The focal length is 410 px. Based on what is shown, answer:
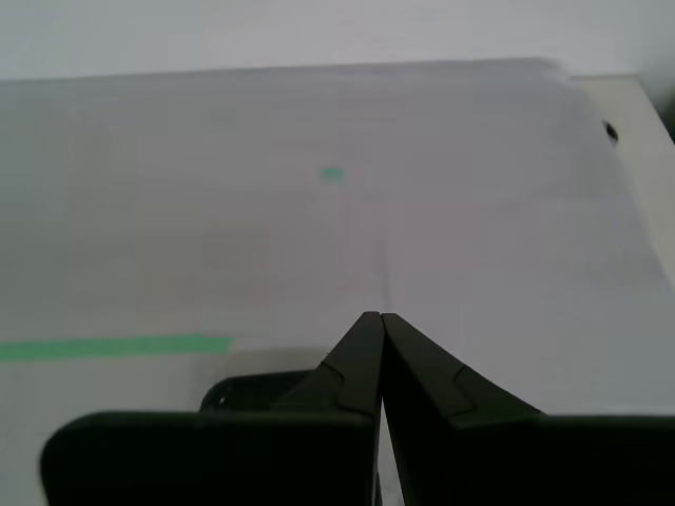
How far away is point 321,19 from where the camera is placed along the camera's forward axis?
0.482 m

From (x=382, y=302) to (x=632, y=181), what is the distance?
1.151 ft

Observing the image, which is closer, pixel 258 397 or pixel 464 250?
pixel 258 397

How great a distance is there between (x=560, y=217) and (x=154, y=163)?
1.611 ft

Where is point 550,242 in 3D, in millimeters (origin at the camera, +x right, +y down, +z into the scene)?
(233, -14, 463)

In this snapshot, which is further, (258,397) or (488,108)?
(488,108)

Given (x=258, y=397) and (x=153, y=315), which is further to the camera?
(x=153, y=315)

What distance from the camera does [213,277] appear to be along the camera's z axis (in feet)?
1.422

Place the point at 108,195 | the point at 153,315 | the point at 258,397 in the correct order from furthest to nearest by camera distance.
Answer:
1. the point at 108,195
2. the point at 153,315
3. the point at 258,397

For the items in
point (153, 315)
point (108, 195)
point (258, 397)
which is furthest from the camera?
point (108, 195)

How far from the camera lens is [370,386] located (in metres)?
0.066

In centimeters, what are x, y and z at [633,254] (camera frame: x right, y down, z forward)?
(32.4, -0.1, 45.6)

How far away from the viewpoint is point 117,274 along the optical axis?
0.436m

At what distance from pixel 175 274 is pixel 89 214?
13.8 centimetres

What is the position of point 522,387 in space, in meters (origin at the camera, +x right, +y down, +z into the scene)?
(0.170, 0.126, 0.389)

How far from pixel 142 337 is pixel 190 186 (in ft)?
0.604

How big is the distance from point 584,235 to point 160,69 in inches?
21.97

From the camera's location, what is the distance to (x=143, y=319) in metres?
0.413

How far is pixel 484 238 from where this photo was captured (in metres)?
0.462

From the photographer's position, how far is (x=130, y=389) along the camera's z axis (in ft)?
1.255

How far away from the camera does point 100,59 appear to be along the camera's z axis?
50.6 centimetres

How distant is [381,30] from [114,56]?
0.332 metres

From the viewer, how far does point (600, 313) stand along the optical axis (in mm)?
425
